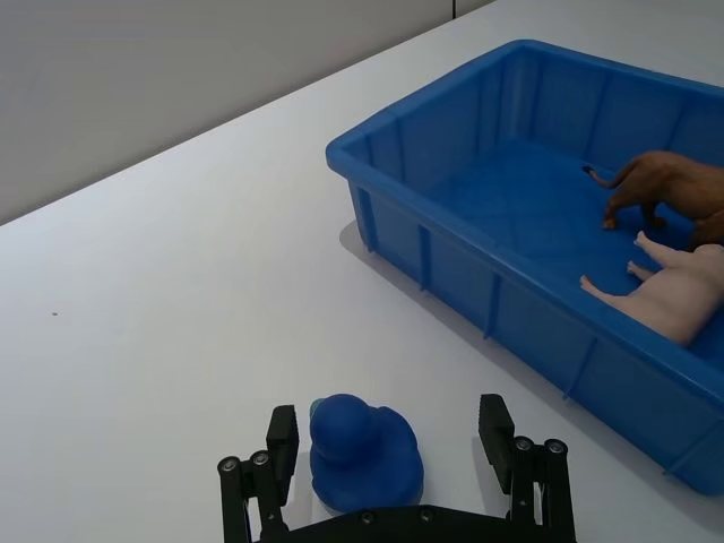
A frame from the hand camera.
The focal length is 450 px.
The small blue duck-shaped doll at (364, 454) lies at roughly 15 cm from the camera.
Measured in 3D, the distance from the bright blue box at (441, 108) to the brown animal doll at (668, 187) is 13 cm.
Behind the pink animal doll at (679, 299), at a greater camera distance, sits the brown animal doll at (668, 187), by 4 cm.
